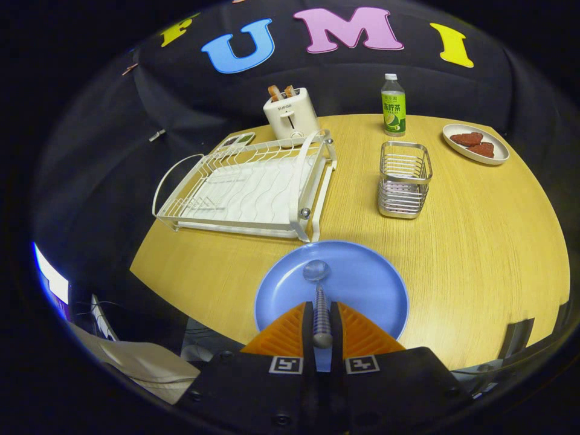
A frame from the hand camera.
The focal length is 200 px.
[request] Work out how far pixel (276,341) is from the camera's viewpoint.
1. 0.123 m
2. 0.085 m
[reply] 2
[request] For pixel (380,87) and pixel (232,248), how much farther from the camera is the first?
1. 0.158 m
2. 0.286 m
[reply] 1
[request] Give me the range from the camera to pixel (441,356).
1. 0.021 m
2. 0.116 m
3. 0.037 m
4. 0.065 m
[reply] 2
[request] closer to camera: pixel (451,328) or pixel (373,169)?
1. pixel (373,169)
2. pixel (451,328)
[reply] 2
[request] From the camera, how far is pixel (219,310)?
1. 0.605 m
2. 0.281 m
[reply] 2
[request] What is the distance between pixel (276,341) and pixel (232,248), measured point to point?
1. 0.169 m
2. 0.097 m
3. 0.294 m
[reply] 3
